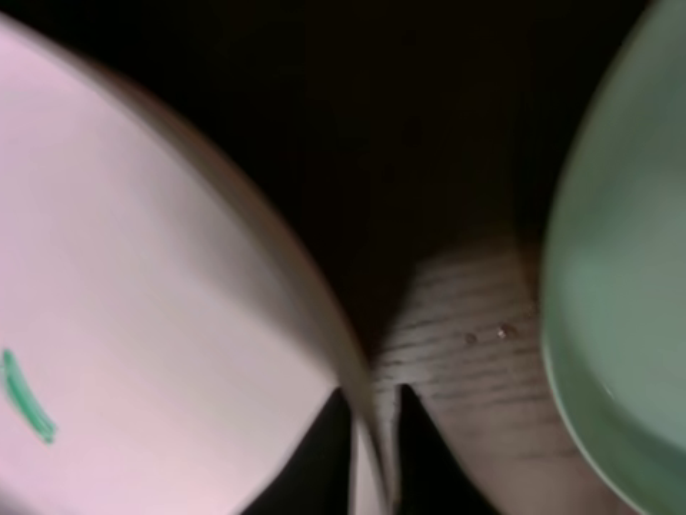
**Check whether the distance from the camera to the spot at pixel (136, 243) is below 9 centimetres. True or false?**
False

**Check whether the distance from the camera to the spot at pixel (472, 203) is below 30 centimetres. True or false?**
True

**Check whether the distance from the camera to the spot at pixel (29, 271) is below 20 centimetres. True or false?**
True

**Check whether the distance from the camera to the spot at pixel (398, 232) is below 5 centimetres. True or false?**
False

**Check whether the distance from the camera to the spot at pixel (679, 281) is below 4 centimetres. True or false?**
False

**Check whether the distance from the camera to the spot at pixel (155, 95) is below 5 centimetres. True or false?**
False

